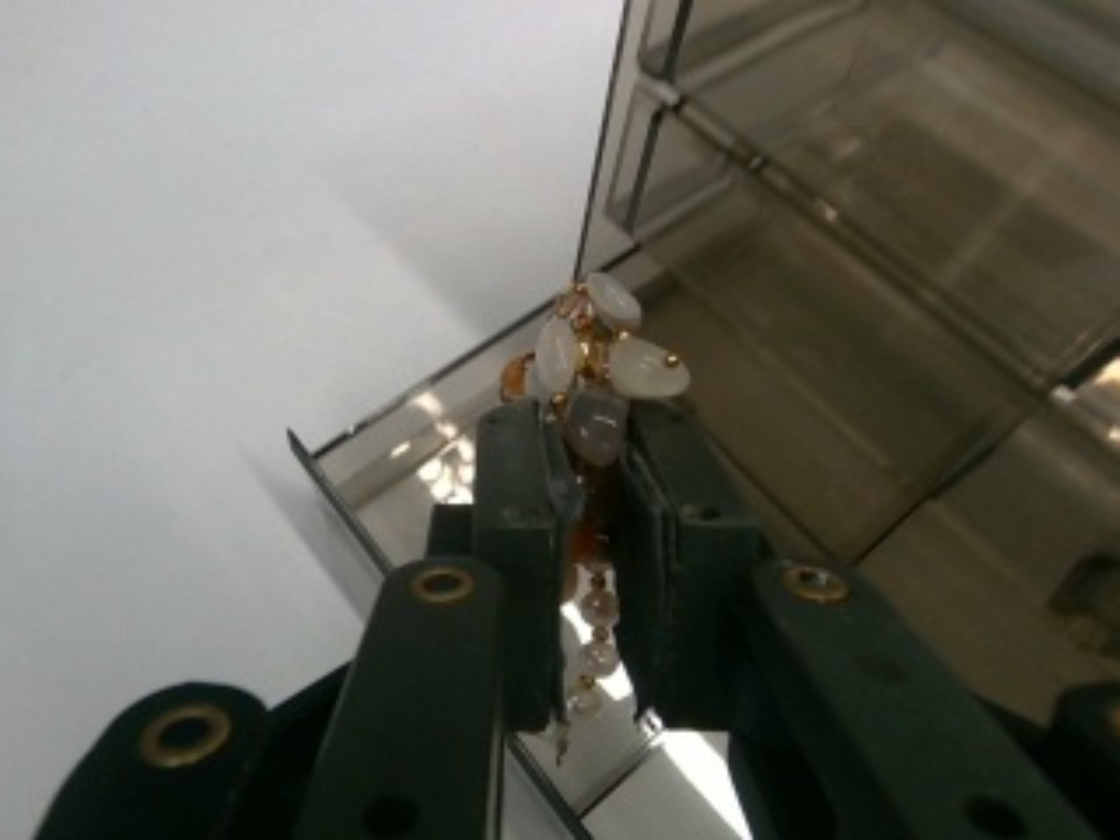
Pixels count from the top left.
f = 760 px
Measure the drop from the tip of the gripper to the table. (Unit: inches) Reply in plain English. The tips are 2.0 in up.
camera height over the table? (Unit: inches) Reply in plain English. The camera is at 5.9 in.
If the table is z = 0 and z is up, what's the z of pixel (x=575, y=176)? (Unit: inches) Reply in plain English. It's 0.0 in up.
